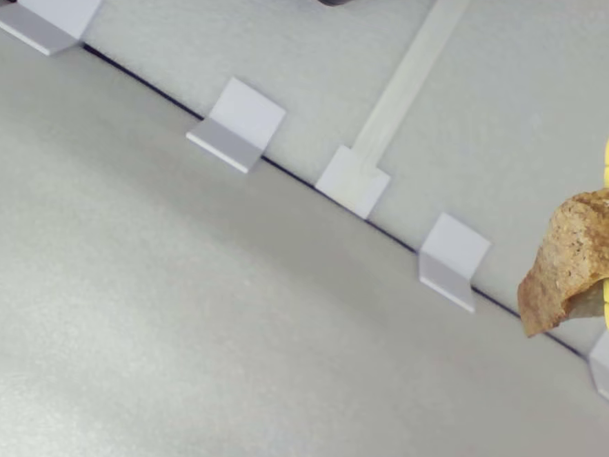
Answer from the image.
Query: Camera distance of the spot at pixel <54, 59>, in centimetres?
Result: Approx. 57.1 cm.
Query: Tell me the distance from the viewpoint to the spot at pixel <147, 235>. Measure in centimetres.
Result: Approx. 48.6 cm.
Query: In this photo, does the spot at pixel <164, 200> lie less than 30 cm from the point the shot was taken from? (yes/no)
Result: No.
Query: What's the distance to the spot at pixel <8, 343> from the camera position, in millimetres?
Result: Approx. 405 mm.
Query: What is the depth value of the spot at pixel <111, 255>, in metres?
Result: Approx. 0.464 m.
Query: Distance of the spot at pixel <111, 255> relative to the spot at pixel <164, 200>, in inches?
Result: Approx. 3.1 in.
